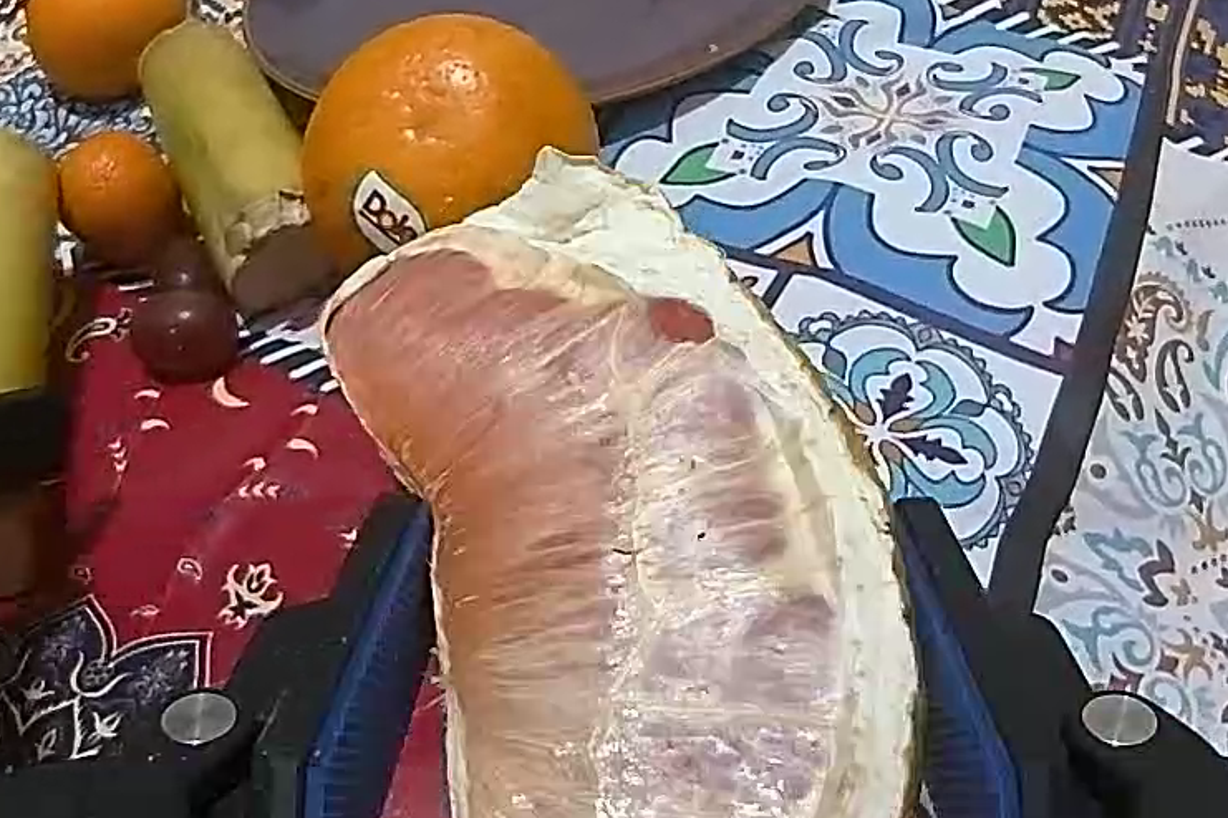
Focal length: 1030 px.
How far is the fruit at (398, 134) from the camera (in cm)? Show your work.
True size ~ 6.0 cm
Edges: (302, 177), (560, 63)
Apparent size = sqrt((560 - 302)**2 + (177 - 63)**2) = 282 px
Distance = focal length * true size / apparent size = 1030 * 6.0 / 282 = 21.9 cm
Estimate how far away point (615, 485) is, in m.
0.11
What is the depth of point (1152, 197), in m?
0.24
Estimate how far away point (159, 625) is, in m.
0.17
